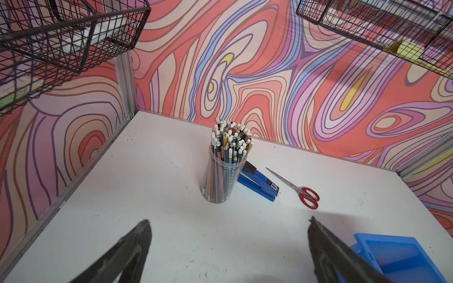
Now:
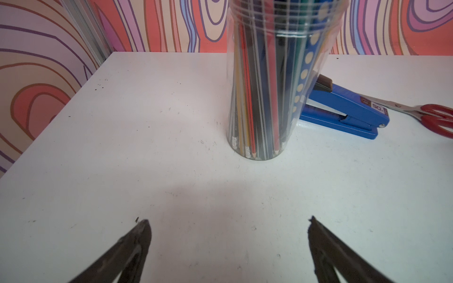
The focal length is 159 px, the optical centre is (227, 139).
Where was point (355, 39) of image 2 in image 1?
[287, 136]
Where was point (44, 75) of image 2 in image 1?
[98, 125]
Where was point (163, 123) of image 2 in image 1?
[166, 171]
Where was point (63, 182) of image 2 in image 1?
[110, 197]
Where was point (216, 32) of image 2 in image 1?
[207, 114]
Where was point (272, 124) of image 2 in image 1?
[220, 189]
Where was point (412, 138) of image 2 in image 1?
[291, 204]
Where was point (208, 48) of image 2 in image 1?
[200, 120]
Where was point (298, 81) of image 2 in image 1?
[230, 177]
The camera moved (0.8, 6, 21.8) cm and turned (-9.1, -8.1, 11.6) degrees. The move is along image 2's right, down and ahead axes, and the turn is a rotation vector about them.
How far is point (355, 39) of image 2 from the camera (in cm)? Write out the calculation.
Match in image 1: (287, 136)
Lens distortion: small, but non-square pixels can throw off triangulation
Estimated depth ≈ 38.8 cm
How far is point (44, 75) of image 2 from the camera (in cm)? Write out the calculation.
Match in image 1: (98, 125)
Lens distortion: small
Corrected for the turn = (98, 125) rotated by (9.1, 8.1, -11.6) degrees = (128, 124)
Shift in x = 128 − 44 = 84 px
Pixels from centre = 128 − 227 = -99 px
Depth = (focal length × move right − pixels from centre × move ahead) ÷ shift = (159 × 0.8 − (-99) × 21.8) ÷ 84 = (127.2 − (-2158.2)) ÷ 84 = 2285.4 ÷ 84 = 27.2 cm
